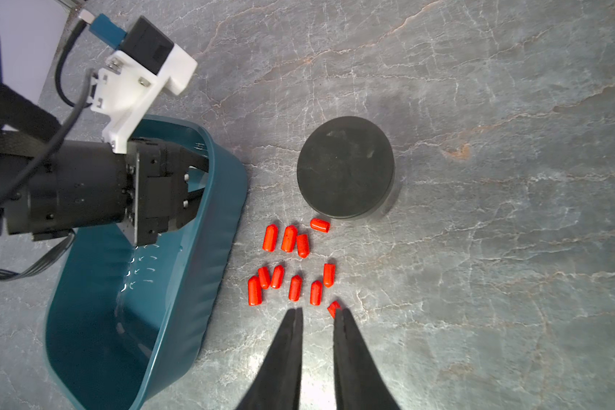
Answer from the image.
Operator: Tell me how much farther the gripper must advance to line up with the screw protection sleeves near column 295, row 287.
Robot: approximately 9.3 cm
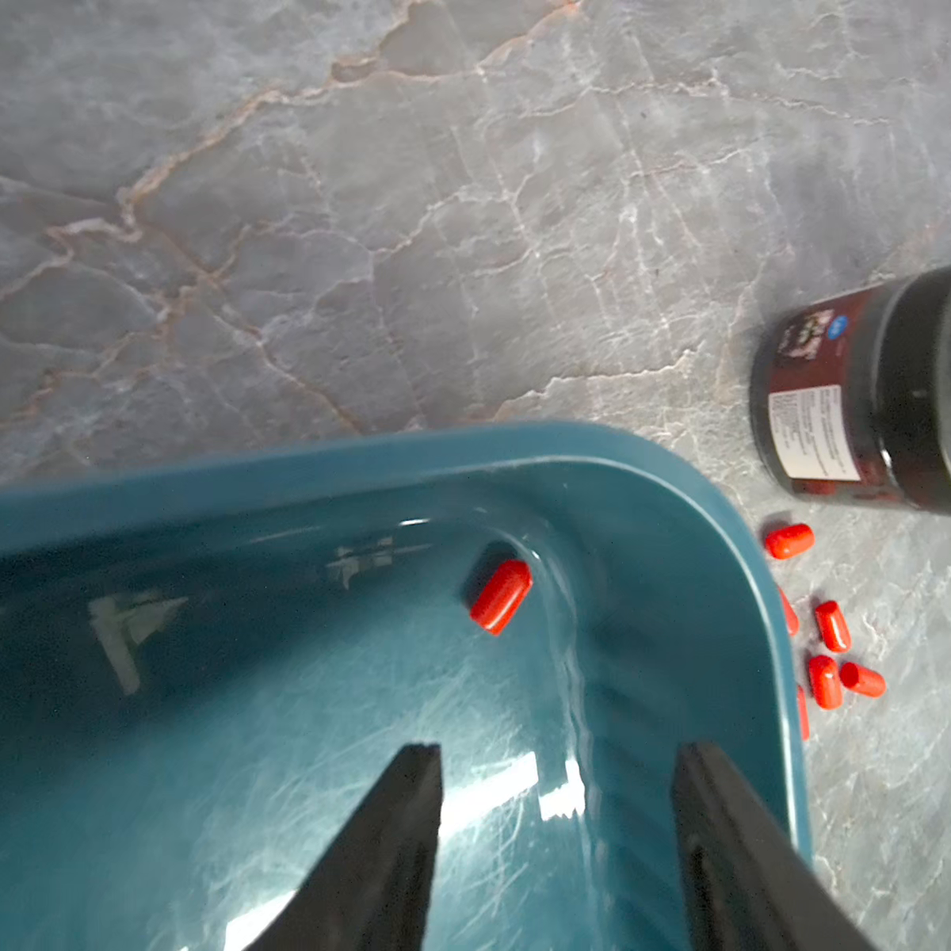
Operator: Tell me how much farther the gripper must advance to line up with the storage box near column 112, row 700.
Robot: approximately 1.3 cm
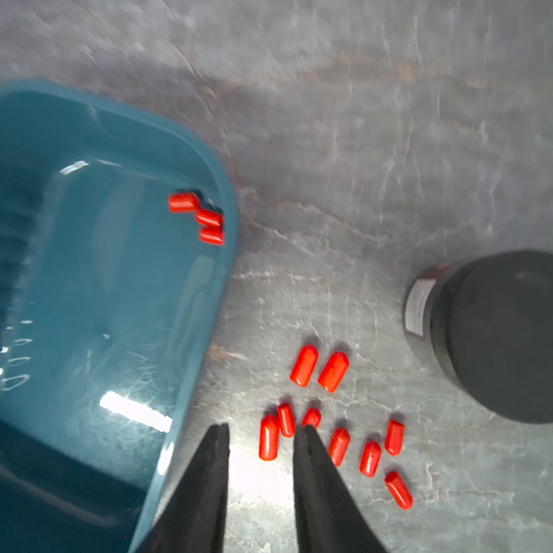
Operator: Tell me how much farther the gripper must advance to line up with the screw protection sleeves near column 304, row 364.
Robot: approximately 8.2 cm
